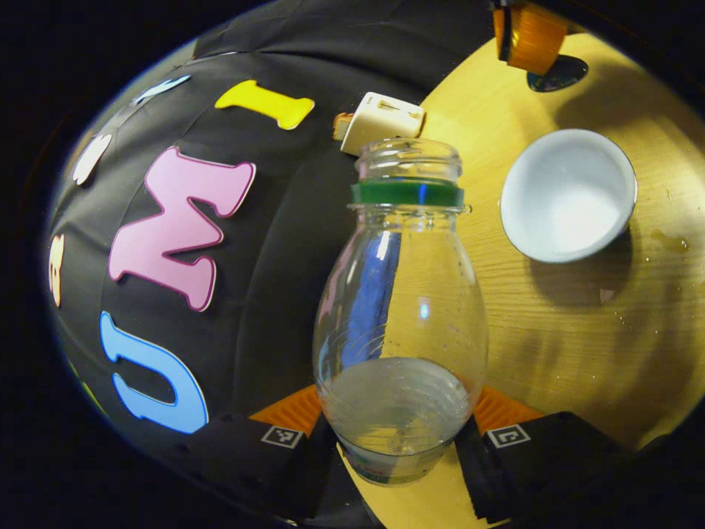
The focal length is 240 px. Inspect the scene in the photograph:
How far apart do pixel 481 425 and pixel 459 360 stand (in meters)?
0.037

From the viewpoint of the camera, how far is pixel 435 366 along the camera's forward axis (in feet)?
0.208

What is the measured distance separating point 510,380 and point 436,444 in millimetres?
101

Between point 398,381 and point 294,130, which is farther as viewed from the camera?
point 294,130

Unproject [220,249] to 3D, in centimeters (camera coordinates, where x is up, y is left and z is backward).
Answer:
(3.7, 28.5, -44.8)

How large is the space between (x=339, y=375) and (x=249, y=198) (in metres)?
0.517

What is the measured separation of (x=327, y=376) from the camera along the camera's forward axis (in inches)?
2.95

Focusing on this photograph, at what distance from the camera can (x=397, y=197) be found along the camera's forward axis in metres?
0.066

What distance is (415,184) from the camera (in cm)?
6.4

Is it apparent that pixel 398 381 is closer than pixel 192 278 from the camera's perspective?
Yes

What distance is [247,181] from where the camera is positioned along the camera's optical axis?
473mm

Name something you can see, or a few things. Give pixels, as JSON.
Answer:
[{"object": "clear water bottle", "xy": [401, 294]}, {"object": "teacup", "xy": [566, 195]}]

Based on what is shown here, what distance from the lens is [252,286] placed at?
467 mm

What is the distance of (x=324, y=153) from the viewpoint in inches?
20.96

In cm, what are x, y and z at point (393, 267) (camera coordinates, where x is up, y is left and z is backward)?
(-0.1, -1.2, -6.7)

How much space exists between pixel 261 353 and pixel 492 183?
0.529 m

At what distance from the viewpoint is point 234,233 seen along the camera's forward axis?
0.464 m

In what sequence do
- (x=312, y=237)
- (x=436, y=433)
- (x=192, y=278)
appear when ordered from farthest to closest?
(x=312, y=237) > (x=192, y=278) > (x=436, y=433)
